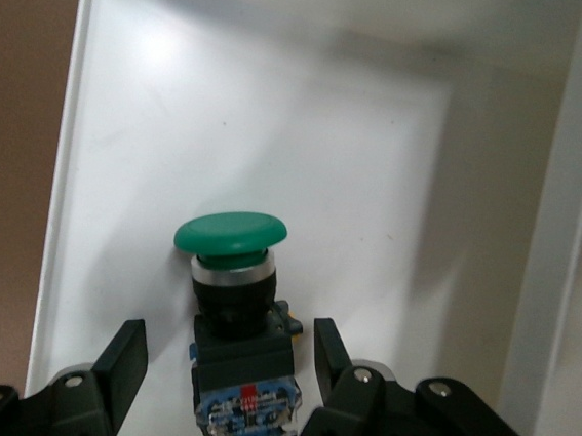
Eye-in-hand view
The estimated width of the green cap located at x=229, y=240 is 3.5 cm.
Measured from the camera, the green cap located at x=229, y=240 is 12.0 cm away.
